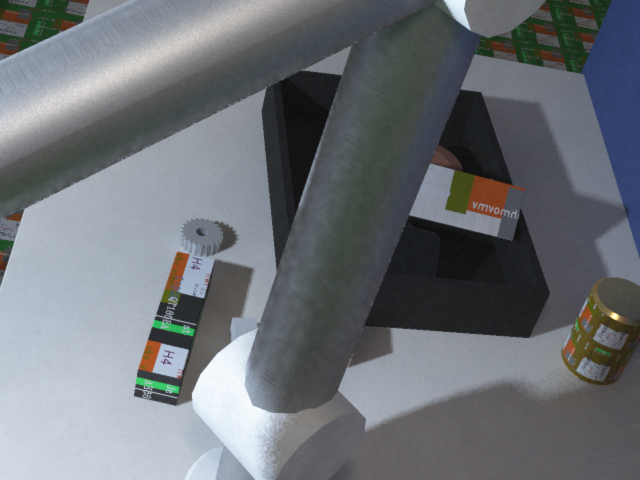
Prompt: Which would the camera see as farther away: the box seen at 174,329 or the surface at 285,95?
[A] the surface at 285,95
[B] the box seen at 174,329
Response: [A]

Prompt: Quick one: the can seen at 604,332 nearer the lens than the surface at 485,44?
[A] Yes
[B] No
Response: [A]

Prompt: Tell me how far into the scene the surface at 315,120 sits, measured from the camera.
[A] 5ft
[B] 1ft
[C] 11ft
[D] 2ft
Response: [A]

Prompt: Camera distance of the surface at 601,352?
[A] 2ft
[B] 4ft
Response: [B]

Prompt: Not the pixel distance, the real one: how far is the box seen at 174,329 from the surface at 485,44?
[A] 37ft
[B] 9ft
[C] 18ft
Response: [B]

Prompt: If I'm looking through this camera, how far away is the surface at 338,10? No need to be exact.
Response: 2ft

Prompt: Does the gear seen at 201,237 appear deeper in the image than the surface at 180,377?
[A] No
[B] Yes
Response: [B]

Prompt: Please verify whether the lens is less than 10ft from the surface at 606,282.
[A] Yes
[B] No
Response: [A]

